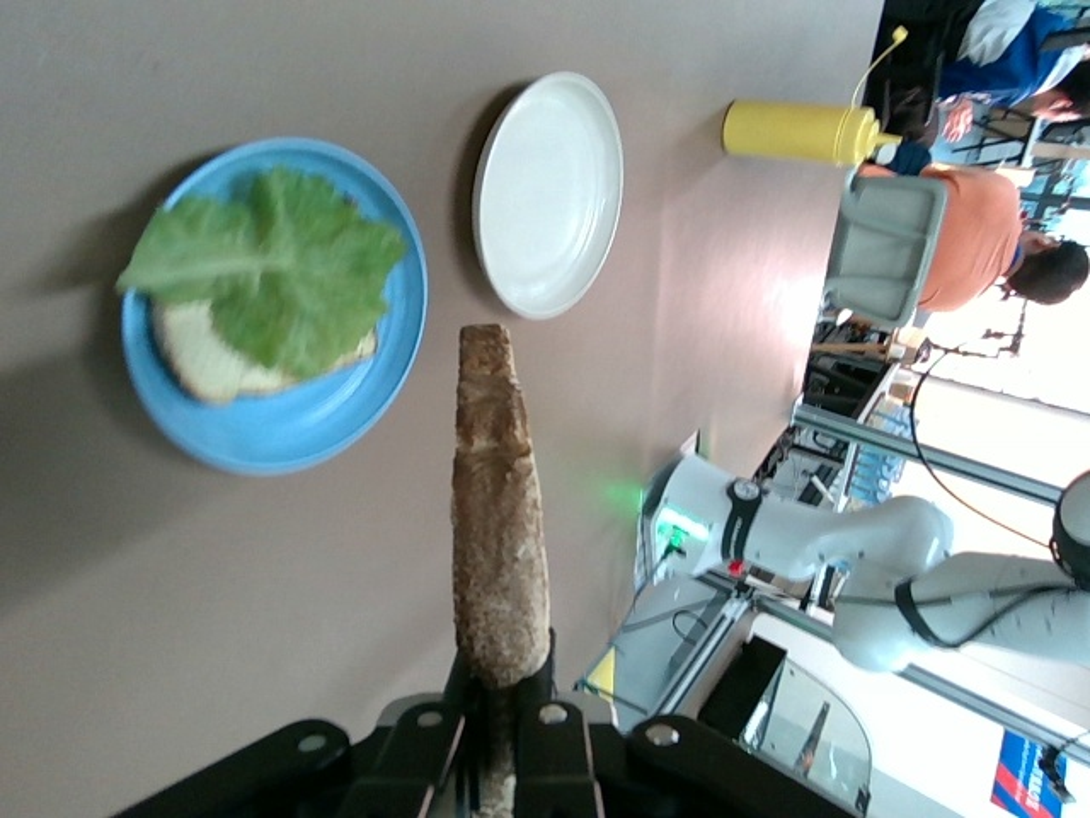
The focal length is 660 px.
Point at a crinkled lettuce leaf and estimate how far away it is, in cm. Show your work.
Position in the image: (290, 264)
Edge pixels: (171, 208), (379, 317)
Span in pixels = √((379 - 171)² + (317 - 208)²) = 235 px
Physical span ≈ 14.6 cm
Distance from the camera = focal length · physical span / span in pixels = 660 · 14.6 / 235 = 41.0 cm
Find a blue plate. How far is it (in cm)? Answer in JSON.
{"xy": [281, 433], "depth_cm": 43.4}
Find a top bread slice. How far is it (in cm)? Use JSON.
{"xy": [210, 370], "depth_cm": 38.1}
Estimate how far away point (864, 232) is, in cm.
213.4
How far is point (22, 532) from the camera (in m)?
0.337
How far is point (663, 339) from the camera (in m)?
0.899
